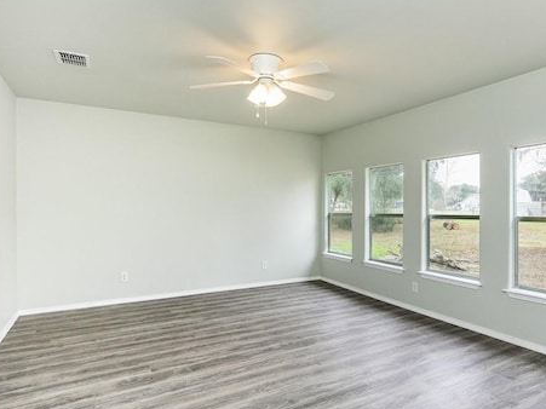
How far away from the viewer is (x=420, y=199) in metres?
4.47

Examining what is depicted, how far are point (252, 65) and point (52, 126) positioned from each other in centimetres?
320

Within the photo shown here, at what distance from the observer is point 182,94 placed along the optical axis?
4.42m

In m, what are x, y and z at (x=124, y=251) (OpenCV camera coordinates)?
(-2.01, 0.65, 5.30)

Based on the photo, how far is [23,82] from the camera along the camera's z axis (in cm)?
419

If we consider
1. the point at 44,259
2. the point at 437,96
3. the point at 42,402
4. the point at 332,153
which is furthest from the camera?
the point at 332,153

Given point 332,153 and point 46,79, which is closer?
point 46,79

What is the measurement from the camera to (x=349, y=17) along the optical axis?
2.44m

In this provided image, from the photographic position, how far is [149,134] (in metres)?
5.42

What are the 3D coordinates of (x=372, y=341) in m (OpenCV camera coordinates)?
(0.99, 1.36, 3.49)

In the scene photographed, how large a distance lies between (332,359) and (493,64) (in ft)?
9.85

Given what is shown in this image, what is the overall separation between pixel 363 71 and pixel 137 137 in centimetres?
338

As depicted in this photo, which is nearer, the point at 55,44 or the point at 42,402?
the point at 42,402

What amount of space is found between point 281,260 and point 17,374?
3.82 m

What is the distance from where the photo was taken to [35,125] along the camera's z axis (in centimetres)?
489

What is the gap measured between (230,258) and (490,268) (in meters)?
3.76

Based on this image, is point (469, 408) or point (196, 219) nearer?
point (469, 408)

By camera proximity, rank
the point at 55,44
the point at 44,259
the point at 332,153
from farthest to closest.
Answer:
1. the point at 332,153
2. the point at 44,259
3. the point at 55,44

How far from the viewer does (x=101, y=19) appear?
2.71m

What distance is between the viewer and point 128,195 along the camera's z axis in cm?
533

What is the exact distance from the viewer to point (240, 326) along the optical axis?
413 cm

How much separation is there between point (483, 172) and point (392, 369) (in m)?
2.26

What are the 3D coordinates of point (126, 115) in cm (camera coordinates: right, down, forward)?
(-198, -122, 531)
